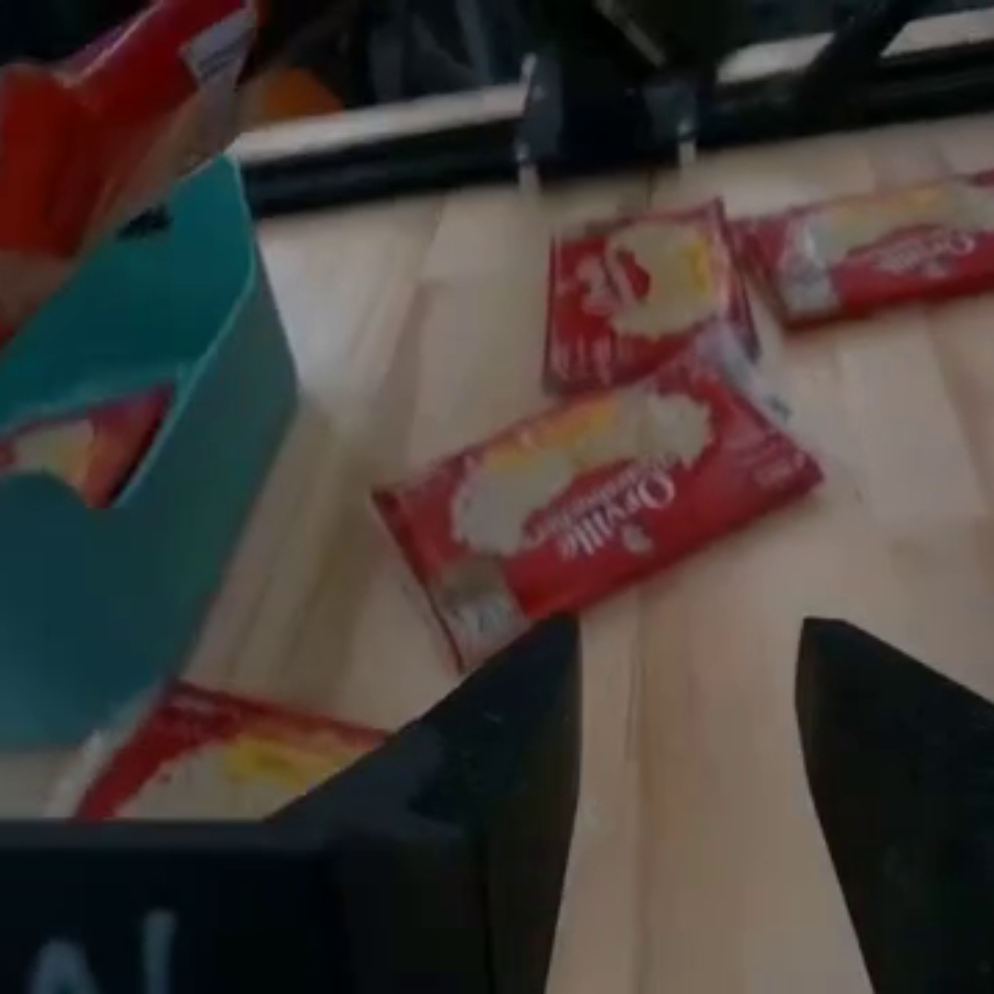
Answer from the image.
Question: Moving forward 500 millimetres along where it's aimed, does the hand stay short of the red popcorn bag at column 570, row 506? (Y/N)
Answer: N

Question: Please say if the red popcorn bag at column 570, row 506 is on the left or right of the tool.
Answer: left

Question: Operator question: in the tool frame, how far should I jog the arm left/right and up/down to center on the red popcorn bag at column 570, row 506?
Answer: 32 millimetres left, then 67 millimetres down

